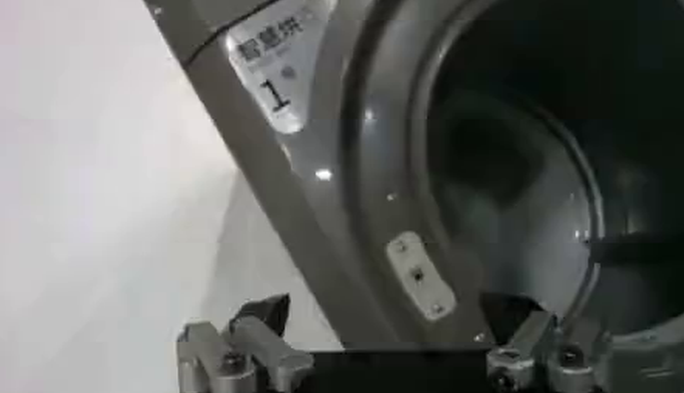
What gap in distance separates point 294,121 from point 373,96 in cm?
7.6

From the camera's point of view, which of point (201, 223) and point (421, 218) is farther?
point (201, 223)

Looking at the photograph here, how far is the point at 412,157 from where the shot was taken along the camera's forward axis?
0.47 meters

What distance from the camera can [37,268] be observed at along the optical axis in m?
1.11

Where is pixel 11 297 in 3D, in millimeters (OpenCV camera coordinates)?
(-695, 213, 1103)

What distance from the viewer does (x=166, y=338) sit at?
1.12 metres

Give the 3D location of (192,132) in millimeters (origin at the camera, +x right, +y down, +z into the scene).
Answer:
(-338, -146, 1169)

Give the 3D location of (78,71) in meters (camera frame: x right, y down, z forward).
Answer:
(-0.597, -0.283, 1.168)

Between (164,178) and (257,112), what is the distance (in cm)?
75.7

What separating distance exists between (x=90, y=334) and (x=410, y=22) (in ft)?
3.22

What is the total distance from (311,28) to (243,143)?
124mm

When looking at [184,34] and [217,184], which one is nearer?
[184,34]

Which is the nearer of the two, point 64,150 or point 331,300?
point 331,300

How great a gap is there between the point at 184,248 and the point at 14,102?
0.50m

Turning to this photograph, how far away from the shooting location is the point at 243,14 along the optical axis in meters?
0.48

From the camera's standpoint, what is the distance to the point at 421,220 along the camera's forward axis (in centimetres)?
46.4

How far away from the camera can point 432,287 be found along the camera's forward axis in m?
0.46

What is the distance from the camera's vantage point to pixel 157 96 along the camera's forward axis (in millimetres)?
1173

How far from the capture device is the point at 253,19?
1.564ft

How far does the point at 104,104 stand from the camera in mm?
1164

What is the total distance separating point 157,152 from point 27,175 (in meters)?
0.28
